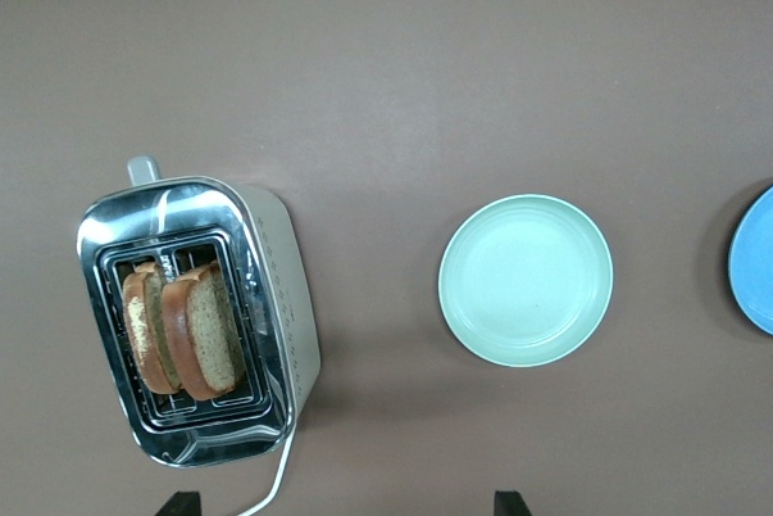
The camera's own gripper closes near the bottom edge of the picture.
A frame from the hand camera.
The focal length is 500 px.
Along the gripper's pointing direction, would the toaster at x=181, y=223 lie beyond a 50cm advance? True or false?
=> false
Looking at the image, does the toaster at x=181, y=223 sit to the right of the end effector? True or false?
=> false
Which direction, left or right, aligns the end effector with the bread slice at x=144, y=283? Reply in plain English.
=> That's left.
Distance the end effector must still advance to draw level with the bread slice at x=144, y=283 in centimetres? Reply in plain English.
=> Around 22.3cm forward.
Would you say the end effector should go up or down, in its camera view, to point directly at the bread slice at x=144, y=283? Reply in plain English.
=> Should be up.
